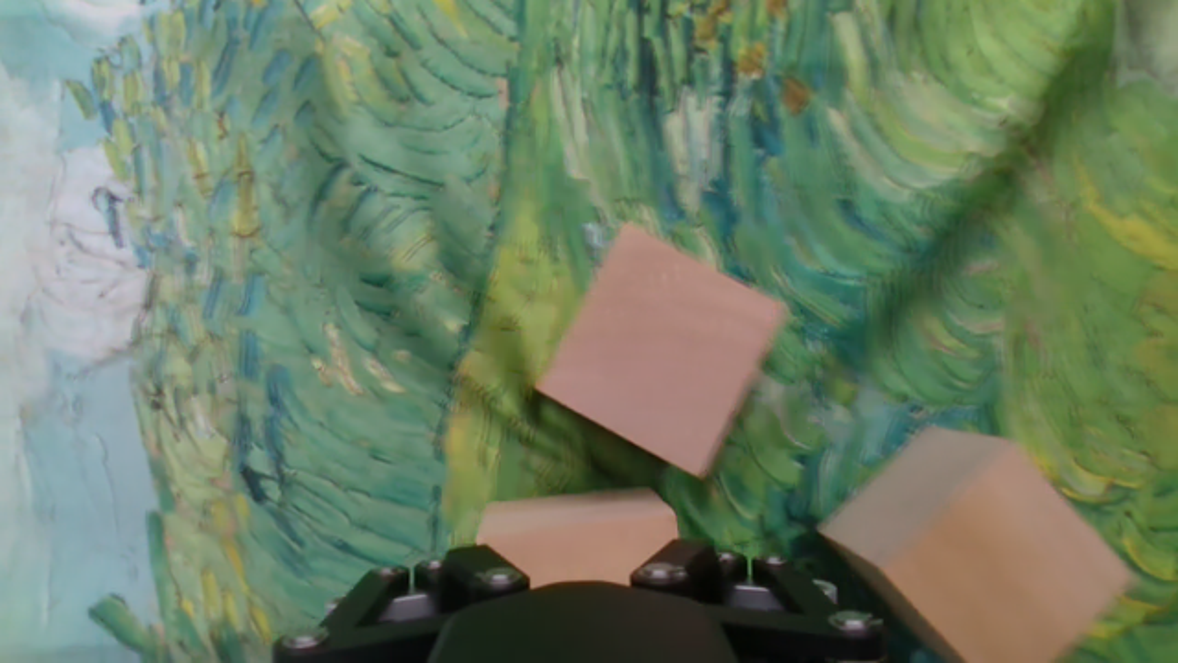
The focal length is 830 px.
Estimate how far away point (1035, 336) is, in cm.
32.3
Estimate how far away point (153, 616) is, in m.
0.294
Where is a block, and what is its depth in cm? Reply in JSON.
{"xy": [652, 371], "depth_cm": 25.3}
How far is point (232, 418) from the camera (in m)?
0.300
